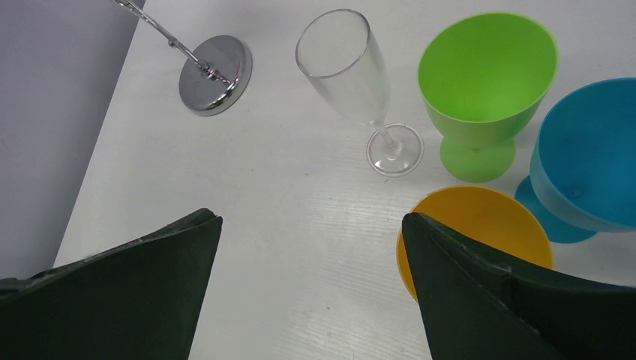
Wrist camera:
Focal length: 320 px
Q: A scanner reads this picture one horizontal line at a time, beginning with the bottom line. Which of the blue cup near (577, 193) or the green cup near (489, 63) does it reach first?
A: The blue cup.
Q: Turning the photo 90 degrees so its left edge becomes the bottom, would the blue cup near (577, 193) be below or above the gripper?
A: Above.
